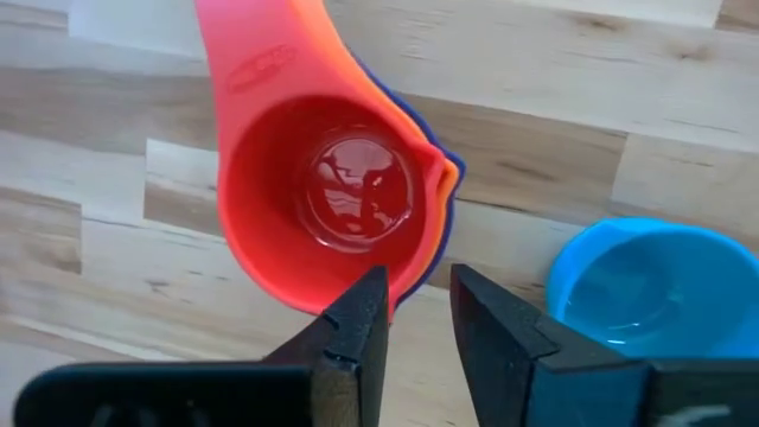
Query: After mirroring the image left-to-right, is the blue cup at pixel 652,286 on the left or right side?
Result: left
Query: If this image loads line by line from the bottom up, which of the red cup at pixel 330,171 or the blue cup at pixel 652,286 appears on screen first?
Result: the blue cup
Query: Counting pixel rows from the top of the image, which of the red cup at pixel 330,171 or the blue cup at pixel 652,286 has the higher row index?
Result: the blue cup
Query: If the red cup at pixel 330,171 rolls and bumps the blue cup at pixel 652,286, does the blue cup at pixel 652,286 get pushed right or left as the camera sees it?
Result: right
